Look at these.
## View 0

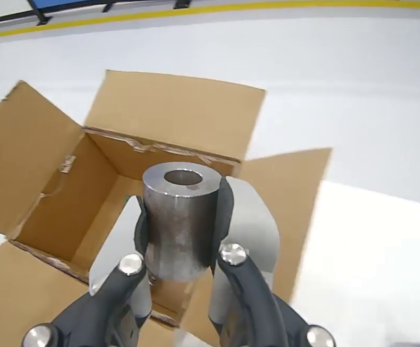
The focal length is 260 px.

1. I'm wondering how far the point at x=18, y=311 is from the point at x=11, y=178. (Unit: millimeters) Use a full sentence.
From the point at x=11, y=178 to the point at x=18, y=311 it is 200 millimetres.
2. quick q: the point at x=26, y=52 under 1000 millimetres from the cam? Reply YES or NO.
NO
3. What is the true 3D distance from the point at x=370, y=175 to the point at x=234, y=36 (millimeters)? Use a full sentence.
Measured point to point, the point at x=370, y=175 and the point at x=234, y=36 are 1309 millimetres apart.
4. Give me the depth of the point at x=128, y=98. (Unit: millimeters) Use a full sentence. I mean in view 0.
The range from the camera to the point at x=128, y=98 is 464 millimetres.
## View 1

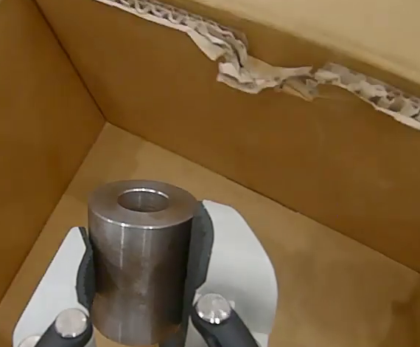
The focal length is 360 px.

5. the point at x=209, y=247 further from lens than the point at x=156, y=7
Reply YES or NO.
NO
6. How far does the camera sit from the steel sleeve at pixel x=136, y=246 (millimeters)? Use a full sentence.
The steel sleeve at pixel x=136, y=246 is at a depth of 108 millimetres.
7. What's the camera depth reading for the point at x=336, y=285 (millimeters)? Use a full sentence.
From the look of it, the point at x=336, y=285 is 277 millimetres from the camera.
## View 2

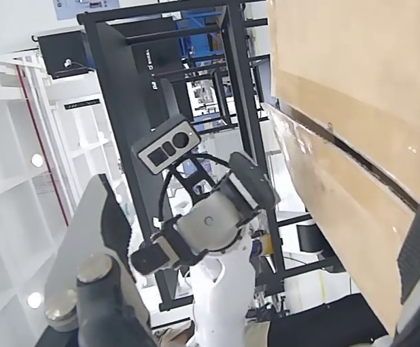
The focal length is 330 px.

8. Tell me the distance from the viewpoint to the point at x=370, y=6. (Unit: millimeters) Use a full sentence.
Along the camera's viewing axis, the point at x=370, y=6 is 124 millimetres out.
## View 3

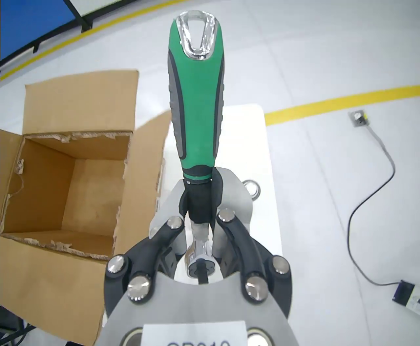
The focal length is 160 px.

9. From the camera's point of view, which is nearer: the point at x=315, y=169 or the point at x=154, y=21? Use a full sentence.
Between the point at x=315, y=169 and the point at x=154, y=21, the one more in the foreground is the point at x=315, y=169.
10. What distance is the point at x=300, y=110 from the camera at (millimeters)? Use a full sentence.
The estimated depth of the point at x=300, y=110 from the camera is 1045 millimetres.
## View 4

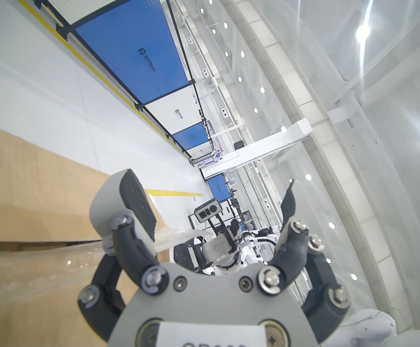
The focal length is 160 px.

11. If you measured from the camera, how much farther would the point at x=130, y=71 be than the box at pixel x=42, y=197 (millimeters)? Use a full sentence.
From the viewpoint, the point at x=130, y=71 is farther than the box at pixel x=42, y=197 by approximately 1964 millimetres.
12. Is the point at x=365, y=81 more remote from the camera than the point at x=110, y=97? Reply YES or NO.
YES
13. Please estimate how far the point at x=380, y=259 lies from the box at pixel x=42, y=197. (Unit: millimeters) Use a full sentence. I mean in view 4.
A straight line from the point at x=380, y=259 to the box at pixel x=42, y=197 would be 8680 millimetres long.
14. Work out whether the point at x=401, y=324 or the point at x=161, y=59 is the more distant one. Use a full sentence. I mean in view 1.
Comparing the point at x=161, y=59 and the point at x=401, y=324, the more distant object is the point at x=401, y=324.
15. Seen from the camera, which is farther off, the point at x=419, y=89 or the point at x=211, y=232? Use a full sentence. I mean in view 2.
Between the point at x=419, y=89 and the point at x=211, y=232, the greater distance from the camera belongs to the point at x=211, y=232.
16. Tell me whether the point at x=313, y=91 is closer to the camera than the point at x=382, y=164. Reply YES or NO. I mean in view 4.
NO
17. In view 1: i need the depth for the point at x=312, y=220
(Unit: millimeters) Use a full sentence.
The distance between the lens and the point at x=312, y=220 is 289 millimetres.
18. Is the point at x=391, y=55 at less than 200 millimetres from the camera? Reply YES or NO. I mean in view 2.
YES
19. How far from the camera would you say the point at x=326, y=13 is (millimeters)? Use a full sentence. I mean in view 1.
The camera sees the point at x=326, y=13 at a depth of 152 millimetres.
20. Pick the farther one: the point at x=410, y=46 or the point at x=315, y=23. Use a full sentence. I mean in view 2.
Checking the point at x=410, y=46 against the point at x=315, y=23, the farther from the camera turns out to be the point at x=315, y=23.
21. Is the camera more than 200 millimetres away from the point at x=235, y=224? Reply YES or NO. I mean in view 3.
NO
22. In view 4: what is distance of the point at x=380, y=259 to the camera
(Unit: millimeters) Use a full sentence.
The point at x=380, y=259 sits 5188 millimetres from the camera.
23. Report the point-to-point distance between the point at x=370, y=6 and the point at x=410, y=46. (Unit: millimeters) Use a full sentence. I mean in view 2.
The distance from the point at x=370, y=6 to the point at x=410, y=46 is 34 millimetres.
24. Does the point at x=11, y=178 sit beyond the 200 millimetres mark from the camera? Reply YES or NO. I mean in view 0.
YES
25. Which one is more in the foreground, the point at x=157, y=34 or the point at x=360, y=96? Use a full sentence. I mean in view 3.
Of the point at x=157, y=34 and the point at x=360, y=96, the shallower in depth is the point at x=360, y=96.
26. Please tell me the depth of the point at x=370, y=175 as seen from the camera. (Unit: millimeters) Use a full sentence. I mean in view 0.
The z-distance from the camera to the point at x=370, y=175 is 1177 millimetres.
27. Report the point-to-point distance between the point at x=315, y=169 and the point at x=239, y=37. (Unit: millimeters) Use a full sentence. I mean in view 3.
The distance separating the point at x=315, y=169 and the point at x=239, y=37 is roughly 1277 millimetres.
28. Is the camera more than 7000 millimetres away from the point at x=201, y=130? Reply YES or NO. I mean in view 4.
NO
